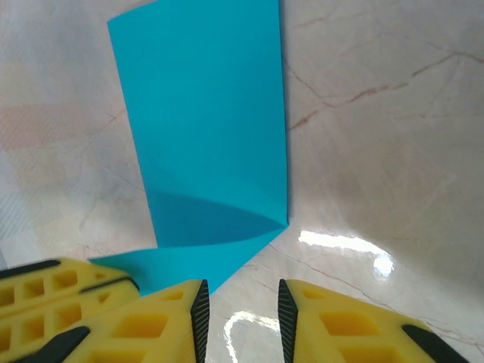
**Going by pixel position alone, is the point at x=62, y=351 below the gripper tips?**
Yes

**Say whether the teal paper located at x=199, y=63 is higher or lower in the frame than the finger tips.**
Higher

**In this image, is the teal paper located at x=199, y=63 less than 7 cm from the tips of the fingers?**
No

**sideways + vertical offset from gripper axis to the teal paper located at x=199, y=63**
1.9 cm to the left / 6.2 cm up

